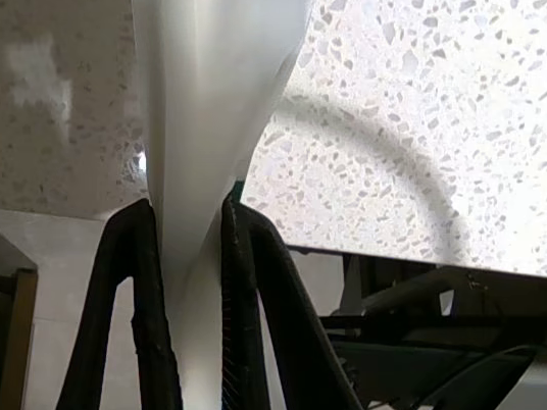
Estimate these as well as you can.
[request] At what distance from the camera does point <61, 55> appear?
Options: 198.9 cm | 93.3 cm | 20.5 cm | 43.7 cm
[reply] 20.5 cm
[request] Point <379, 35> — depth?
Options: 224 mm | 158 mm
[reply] 224 mm
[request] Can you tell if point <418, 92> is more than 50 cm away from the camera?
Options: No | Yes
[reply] No
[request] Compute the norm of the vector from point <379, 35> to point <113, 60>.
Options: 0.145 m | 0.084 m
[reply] 0.084 m
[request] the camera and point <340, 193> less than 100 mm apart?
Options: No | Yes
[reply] No
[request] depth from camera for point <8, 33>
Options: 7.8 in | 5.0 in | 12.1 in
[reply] 7.8 in
